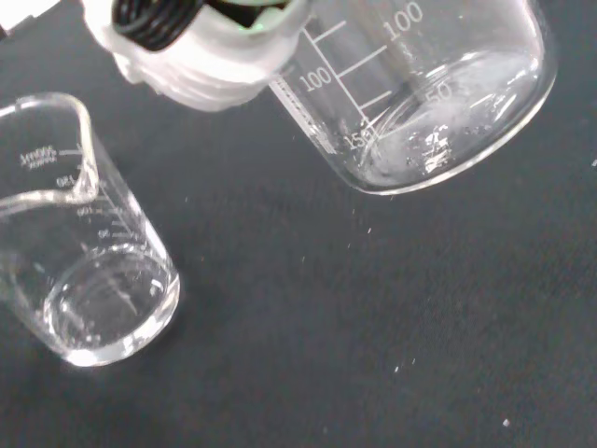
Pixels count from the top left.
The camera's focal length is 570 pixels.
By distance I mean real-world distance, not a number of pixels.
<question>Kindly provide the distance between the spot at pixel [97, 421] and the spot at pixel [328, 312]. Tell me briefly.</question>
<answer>roughly 4.0 in</answer>
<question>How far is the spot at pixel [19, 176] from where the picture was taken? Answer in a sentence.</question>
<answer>I'd say 9.7 in.</answer>
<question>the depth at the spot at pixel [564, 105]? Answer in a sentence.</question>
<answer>It's 12.2 in away.</answer>
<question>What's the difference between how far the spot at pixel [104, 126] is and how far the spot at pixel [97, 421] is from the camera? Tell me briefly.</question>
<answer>Approximately 5.9 in.</answer>
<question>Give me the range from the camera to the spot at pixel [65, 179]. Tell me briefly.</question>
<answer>10.0 in.</answer>
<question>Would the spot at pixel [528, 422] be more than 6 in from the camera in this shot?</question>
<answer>Yes</answer>
